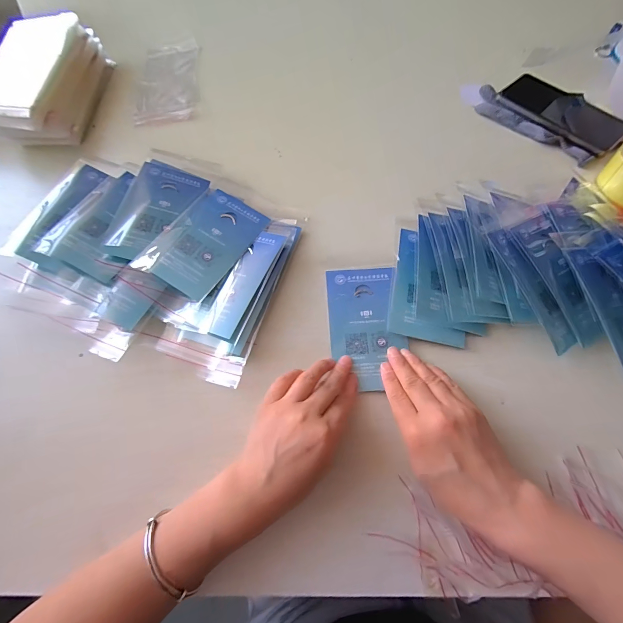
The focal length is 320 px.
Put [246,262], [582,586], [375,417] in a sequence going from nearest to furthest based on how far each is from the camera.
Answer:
[582,586], [375,417], [246,262]

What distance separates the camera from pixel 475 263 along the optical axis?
1.091 feet

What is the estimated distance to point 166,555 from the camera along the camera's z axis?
0.751 feet

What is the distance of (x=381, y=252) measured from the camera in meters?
0.371

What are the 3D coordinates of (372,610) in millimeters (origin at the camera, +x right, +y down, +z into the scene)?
(71, 350, 372)

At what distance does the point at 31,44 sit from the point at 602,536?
0.857 m

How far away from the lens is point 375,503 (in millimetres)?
284

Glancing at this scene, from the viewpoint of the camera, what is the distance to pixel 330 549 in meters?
0.283

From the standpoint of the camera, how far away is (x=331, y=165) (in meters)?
0.444

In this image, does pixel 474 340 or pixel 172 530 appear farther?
pixel 474 340

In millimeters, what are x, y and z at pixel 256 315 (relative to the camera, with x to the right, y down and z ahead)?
(-58, 5, 337)

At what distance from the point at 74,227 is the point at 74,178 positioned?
7.4 cm

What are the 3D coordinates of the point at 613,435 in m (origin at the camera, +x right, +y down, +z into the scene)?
(0.277, 0.114, 0.291)

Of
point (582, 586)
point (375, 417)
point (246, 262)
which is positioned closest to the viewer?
point (582, 586)

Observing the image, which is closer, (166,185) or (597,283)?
(597,283)

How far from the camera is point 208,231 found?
14.51 inches

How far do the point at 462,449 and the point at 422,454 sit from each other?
2.9 cm

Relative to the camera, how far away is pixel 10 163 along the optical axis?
47.8 centimetres

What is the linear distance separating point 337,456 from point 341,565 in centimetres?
9.1

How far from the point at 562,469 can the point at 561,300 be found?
0.155m

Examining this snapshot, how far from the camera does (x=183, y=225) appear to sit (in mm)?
367

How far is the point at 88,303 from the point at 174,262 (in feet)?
0.311

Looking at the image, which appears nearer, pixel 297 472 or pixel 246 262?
pixel 297 472
